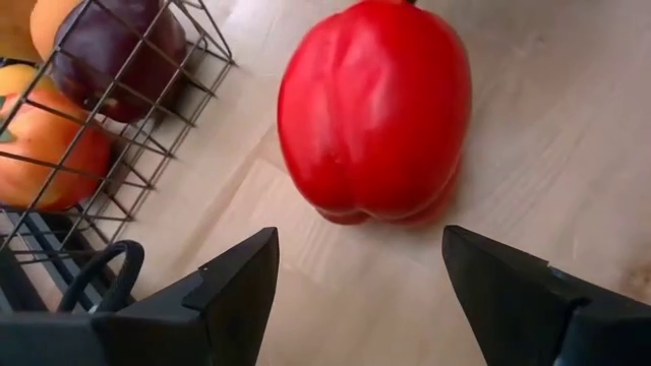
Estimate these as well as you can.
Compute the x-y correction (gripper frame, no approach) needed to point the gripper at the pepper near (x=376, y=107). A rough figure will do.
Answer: Move the gripper 0.01m to the right and 0.04m up.
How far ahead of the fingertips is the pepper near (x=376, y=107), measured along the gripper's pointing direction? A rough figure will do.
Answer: Around 0.01m to go.
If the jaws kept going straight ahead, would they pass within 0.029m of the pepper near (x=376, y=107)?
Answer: No
